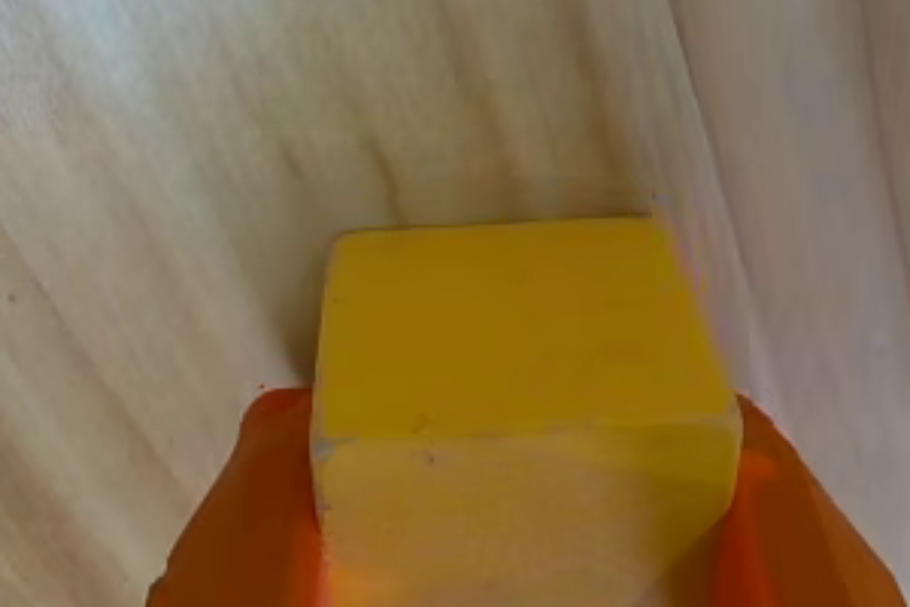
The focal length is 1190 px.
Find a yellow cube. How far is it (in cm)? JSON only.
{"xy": [529, 417], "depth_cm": 11.2}
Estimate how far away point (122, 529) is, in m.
0.16
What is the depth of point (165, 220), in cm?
13.5
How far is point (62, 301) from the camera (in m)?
0.14
